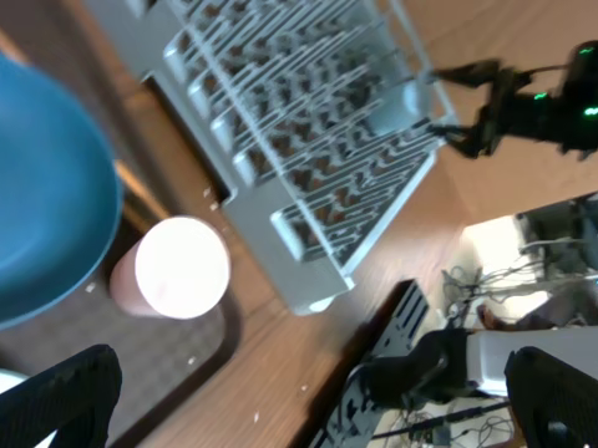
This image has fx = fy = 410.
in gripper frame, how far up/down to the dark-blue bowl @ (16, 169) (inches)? For the arm to point straight at the dark-blue bowl @ (16, 169), its up/down shift in the tool frame is 1 in down.
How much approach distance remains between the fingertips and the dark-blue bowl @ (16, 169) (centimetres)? The dark-blue bowl @ (16, 169) is 23 cm ahead.
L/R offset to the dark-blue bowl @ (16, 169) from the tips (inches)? For the dark-blue bowl @ (16, 169): 9 in to the left.
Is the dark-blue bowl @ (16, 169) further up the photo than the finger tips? Yes.
